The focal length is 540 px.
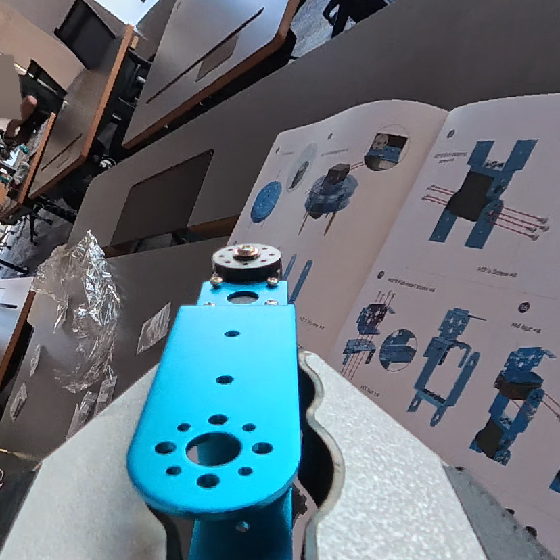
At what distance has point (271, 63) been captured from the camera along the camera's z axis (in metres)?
1.93

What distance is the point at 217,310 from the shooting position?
0.412ft

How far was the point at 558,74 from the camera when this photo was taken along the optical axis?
317 mm

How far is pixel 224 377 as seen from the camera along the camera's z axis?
0.10m

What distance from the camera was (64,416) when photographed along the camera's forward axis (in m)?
0.69

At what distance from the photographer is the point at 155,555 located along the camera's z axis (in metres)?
0.07

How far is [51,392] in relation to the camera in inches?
30.39

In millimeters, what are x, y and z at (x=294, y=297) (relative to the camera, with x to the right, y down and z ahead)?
(7, 17, 377)

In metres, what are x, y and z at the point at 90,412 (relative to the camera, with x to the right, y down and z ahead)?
(-0.227, 0.160, 0.613)

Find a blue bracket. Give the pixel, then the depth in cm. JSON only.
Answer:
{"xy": [219, 448], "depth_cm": 8.7}

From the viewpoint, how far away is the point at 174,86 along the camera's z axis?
2363mm
